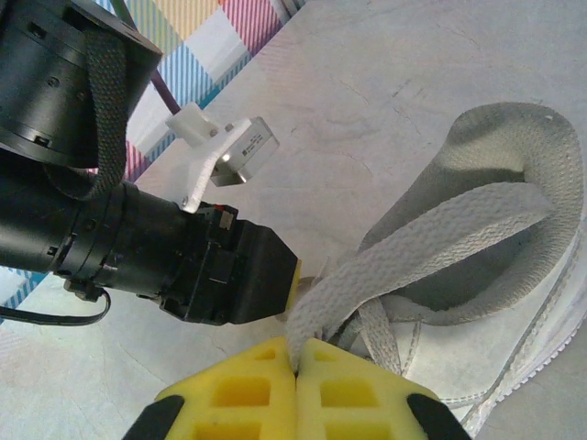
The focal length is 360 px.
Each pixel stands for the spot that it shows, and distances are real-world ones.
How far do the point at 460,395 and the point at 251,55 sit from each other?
2.145 ft

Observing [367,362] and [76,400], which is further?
[76,400]

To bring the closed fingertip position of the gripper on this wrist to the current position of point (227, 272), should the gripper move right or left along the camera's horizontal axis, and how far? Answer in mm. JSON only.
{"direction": "left", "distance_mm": 34}

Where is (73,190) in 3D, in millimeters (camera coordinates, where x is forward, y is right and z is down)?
(154, -93, -13)

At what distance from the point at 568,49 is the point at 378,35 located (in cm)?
20.9

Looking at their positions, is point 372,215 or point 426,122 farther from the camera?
point 426,122

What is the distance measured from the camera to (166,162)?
1.696 ft

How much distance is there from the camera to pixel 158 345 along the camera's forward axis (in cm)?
31.7

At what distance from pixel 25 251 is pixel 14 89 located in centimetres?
6.7

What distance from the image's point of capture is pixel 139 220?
0.181 meters

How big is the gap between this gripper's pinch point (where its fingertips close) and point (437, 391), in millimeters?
55

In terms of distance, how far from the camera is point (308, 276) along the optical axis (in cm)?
28.0

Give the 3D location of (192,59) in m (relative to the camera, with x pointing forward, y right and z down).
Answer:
(0.588, -0.159, -0.266)

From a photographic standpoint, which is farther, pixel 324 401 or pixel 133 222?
pixel 133 222

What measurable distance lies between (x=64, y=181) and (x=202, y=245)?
70mm

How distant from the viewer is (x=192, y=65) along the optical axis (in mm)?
593

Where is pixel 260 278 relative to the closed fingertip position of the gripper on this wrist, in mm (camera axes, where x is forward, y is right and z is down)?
(113, -18, -3)

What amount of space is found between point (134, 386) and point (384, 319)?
0.270 metres

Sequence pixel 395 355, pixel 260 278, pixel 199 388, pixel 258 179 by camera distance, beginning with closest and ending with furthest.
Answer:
pixel 199 388, pixel 395 355, pixel 260 278, pixel 258 179

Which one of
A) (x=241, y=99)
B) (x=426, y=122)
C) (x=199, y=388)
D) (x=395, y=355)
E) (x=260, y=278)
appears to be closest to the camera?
(x=199, y=388)

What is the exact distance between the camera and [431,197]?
162 millimetres

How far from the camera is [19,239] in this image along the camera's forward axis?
0.148m

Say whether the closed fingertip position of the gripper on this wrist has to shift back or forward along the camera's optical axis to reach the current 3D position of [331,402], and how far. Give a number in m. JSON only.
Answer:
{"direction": "back", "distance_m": 0.022}

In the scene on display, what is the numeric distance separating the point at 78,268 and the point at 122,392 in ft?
0.632

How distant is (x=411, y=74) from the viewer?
14.15 inches

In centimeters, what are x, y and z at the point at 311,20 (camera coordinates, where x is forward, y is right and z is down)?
(55.6, 3.4, -31.2)

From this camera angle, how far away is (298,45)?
52.6 cm
